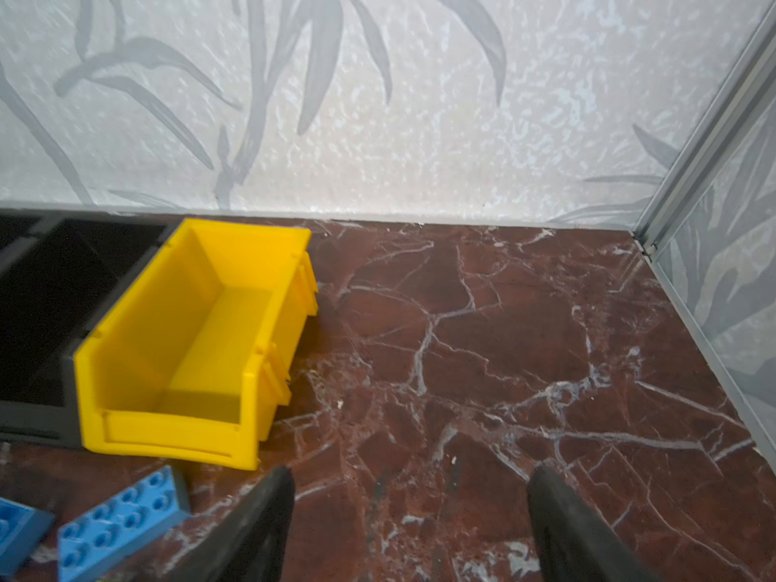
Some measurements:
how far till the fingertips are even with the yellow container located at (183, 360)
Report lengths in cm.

17.9 cm

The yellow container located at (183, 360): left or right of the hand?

Left

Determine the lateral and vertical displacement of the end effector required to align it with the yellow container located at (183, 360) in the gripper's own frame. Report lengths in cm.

20.7 cm left / 9.9 cm down

